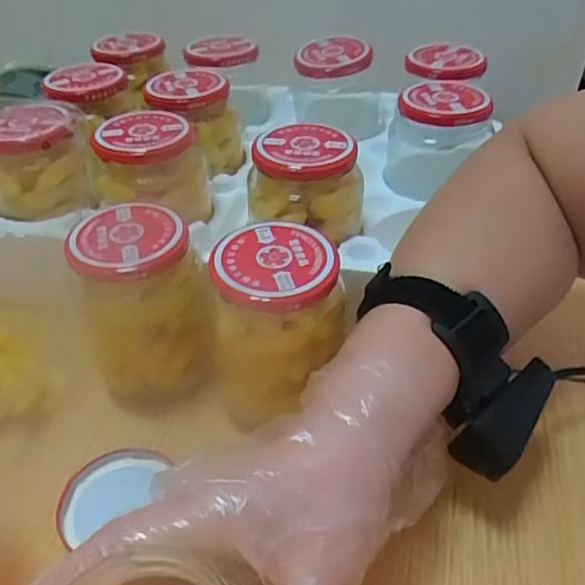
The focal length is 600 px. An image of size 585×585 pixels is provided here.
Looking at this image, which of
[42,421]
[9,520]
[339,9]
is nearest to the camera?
[9,520]

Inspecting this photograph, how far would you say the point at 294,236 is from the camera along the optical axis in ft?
1.136

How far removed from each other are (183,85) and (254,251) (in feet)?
0.762

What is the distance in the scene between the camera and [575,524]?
33.4 centimetres

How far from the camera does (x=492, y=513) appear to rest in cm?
34.0

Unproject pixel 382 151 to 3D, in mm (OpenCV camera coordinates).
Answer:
(81, -126, 542)

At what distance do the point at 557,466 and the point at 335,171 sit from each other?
228 mm

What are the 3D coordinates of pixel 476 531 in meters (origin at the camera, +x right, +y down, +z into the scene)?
(0.101, 0.132, 0.334)

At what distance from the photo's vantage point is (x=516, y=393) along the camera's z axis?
1.060 ft

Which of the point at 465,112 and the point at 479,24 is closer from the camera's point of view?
the point at 465,112

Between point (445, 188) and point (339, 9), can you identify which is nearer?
point (445, 188)

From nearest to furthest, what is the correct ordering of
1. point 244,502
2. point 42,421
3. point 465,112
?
point 244,502, point 42,421, point 465,112

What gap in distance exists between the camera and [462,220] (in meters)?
0.335

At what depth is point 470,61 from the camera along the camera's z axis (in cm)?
52.1

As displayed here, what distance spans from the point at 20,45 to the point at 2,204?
1.023 feet

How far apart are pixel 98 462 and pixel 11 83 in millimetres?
493

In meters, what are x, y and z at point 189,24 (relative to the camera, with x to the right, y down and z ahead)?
(-0.094, -0.245, 0.553)

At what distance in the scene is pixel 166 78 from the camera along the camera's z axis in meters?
0.511

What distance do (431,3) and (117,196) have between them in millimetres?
390

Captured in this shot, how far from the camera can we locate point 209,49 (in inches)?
22.64

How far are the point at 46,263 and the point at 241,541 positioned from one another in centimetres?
28.3

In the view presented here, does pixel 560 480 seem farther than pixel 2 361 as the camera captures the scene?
No

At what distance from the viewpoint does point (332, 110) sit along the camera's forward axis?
0.626 meters
